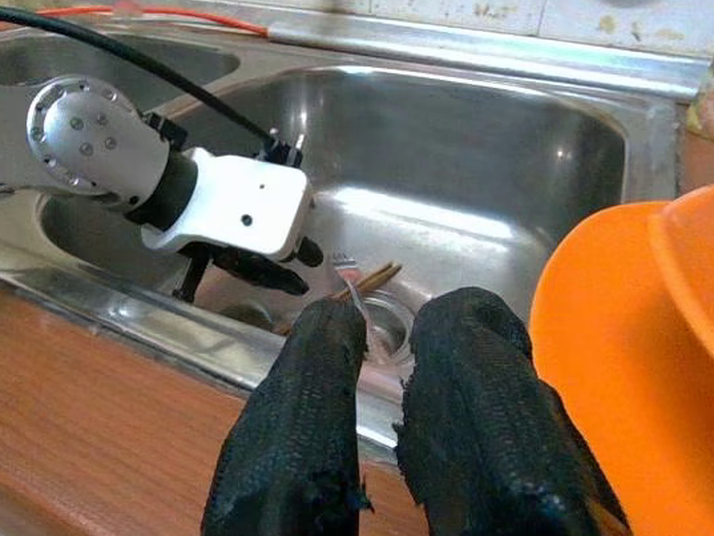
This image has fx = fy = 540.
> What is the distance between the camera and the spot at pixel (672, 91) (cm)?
~46.1 centimeters.
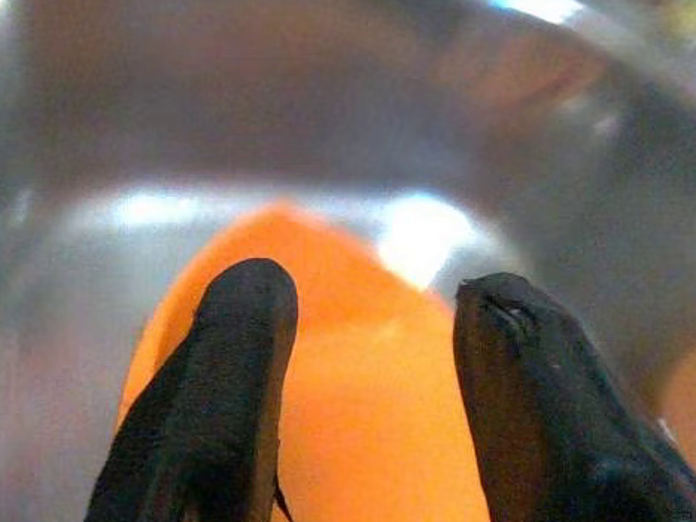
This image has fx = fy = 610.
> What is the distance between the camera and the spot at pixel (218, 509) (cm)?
~6.2 centimeters.
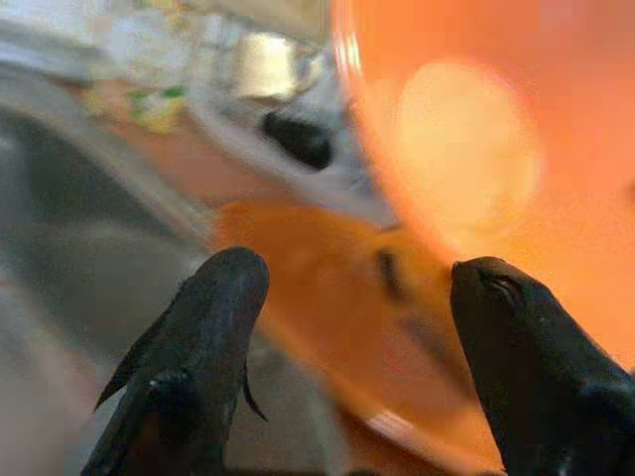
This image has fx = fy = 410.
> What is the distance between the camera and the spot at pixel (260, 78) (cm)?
~45.3 centimeters.
